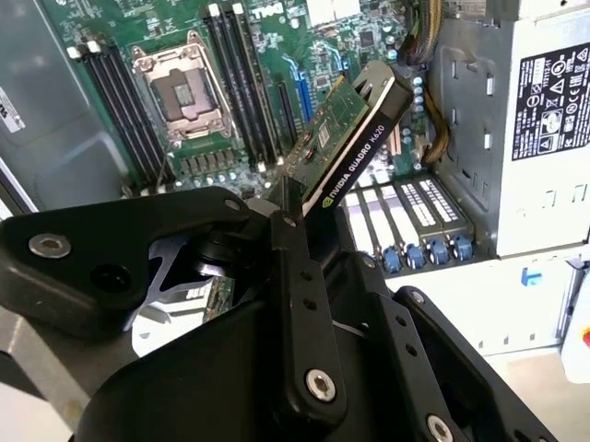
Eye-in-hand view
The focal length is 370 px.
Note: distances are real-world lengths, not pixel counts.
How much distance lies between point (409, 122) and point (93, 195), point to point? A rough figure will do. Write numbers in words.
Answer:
three hundred seventeen millimetres
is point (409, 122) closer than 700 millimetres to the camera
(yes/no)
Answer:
yes
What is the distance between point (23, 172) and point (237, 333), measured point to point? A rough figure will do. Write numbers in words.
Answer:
two hundred seventy millimetres
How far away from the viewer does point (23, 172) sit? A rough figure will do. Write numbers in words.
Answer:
two hundred sixty-three millimetres
